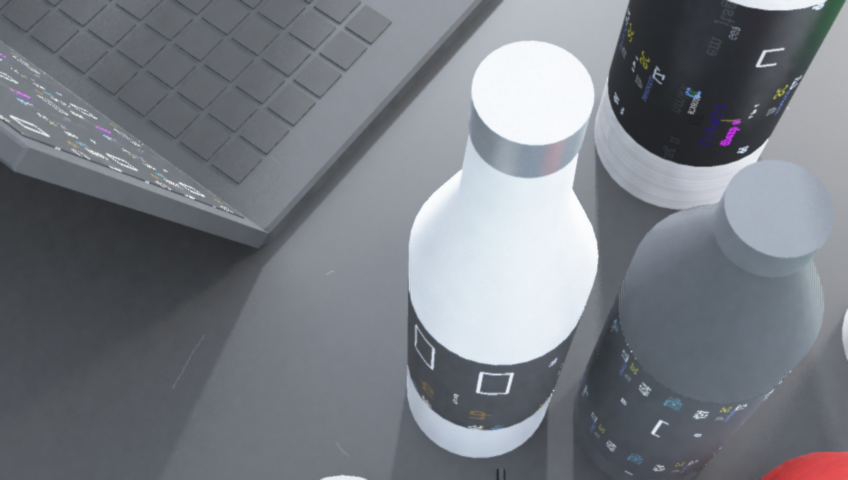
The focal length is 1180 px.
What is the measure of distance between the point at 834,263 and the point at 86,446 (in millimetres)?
334

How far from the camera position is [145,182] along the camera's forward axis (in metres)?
0.414

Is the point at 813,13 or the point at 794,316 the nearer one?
the point at 794,316

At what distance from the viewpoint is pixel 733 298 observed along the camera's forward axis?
33.9 cm

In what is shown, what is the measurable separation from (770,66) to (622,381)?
0.427 feet

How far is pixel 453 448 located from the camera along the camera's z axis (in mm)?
479

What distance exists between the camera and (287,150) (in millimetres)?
532

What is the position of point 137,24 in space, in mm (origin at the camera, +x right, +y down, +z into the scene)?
(-136, -103, 560)

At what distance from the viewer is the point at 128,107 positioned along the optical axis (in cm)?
54.0

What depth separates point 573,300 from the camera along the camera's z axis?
36.0cm

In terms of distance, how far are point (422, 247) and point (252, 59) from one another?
0.734ft

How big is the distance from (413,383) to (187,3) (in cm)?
22.9

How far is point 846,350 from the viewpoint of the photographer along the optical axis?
50.5 centimetres

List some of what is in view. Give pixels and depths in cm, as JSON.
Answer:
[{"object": "bottle", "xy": [502, 257], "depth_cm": 33.5}]

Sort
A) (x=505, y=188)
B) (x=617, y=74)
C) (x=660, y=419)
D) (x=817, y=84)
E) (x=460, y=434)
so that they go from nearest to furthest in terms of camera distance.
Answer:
(x=505, y=188), (x=660, y=419), (x=460, y=434), (x=617, y=74), (x=817, y=84)

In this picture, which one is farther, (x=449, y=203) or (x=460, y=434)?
(x=460, y=434)

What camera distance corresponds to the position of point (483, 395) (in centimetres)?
41.0

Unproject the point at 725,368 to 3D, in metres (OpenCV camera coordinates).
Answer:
(0.091, 0.039, 0.356)
